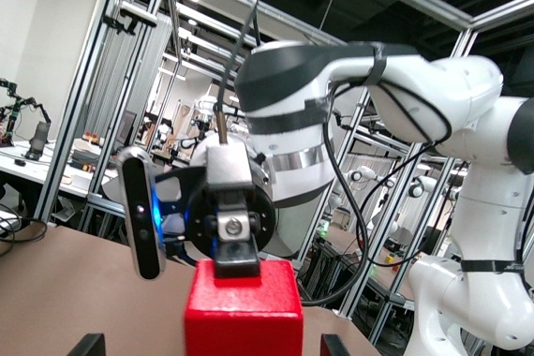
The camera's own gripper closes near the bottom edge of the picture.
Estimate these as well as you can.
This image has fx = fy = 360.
Q1. hmm, the red block seen at column 244, row 335... left of my hand or right?
A1. right

Q2. how far forward must the claw go to be level with the red block seen at column 244, row 335
Report lengths in millimeters. Digits only.
A2. 44

